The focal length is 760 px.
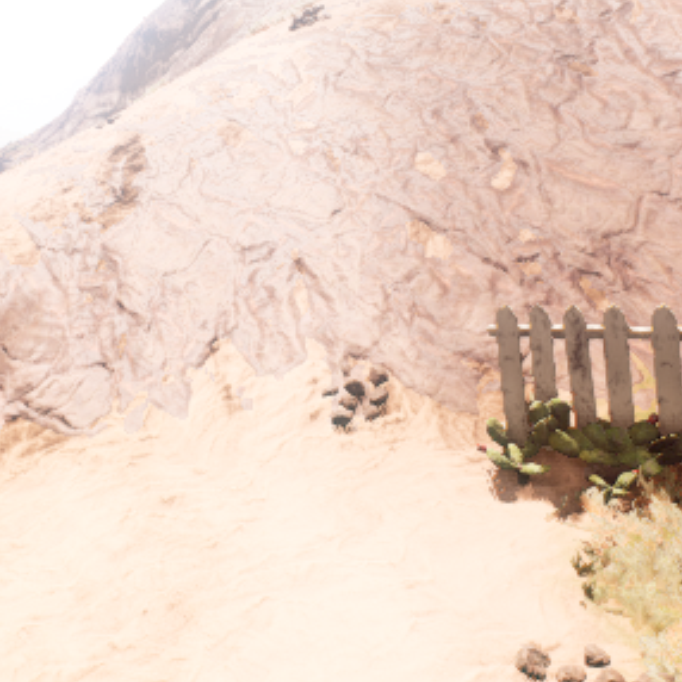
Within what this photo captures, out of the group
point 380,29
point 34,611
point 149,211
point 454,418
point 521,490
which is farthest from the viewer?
point 380,29

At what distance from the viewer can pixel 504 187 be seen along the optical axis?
8103mm

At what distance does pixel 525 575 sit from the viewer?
14.5 ft

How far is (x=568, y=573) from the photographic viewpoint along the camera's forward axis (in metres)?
4.43

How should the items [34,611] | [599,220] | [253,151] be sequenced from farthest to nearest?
[253,151] > [599,220] > [34,611]

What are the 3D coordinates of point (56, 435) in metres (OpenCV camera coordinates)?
(-2.44, 0.78, 6.42)

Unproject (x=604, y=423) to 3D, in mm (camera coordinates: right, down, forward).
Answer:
(1699, 481, 5643)

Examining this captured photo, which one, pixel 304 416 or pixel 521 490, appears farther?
pixel 304 416

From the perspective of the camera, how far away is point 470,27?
1027cm

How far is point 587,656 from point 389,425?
2.63m

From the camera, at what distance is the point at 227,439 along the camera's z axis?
244 inches

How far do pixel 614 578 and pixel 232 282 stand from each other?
14.3 feet

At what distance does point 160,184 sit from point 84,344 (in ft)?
8.24

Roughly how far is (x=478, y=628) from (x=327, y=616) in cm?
71

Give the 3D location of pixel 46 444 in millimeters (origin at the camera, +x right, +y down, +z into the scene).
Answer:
(-2485, 851, 6338)

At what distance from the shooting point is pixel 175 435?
6329mm

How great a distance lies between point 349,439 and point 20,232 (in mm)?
4504

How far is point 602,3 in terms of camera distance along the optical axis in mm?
9991

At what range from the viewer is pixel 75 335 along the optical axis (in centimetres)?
716

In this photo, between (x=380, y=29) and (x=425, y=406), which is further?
(x=380, y=29)

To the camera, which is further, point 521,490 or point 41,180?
point 41,180

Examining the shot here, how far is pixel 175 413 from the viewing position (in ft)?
21.4

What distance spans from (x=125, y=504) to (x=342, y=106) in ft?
19.8
